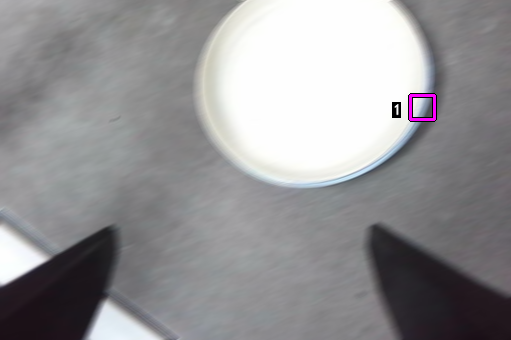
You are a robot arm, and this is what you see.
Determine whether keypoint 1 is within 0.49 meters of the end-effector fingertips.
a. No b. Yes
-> b
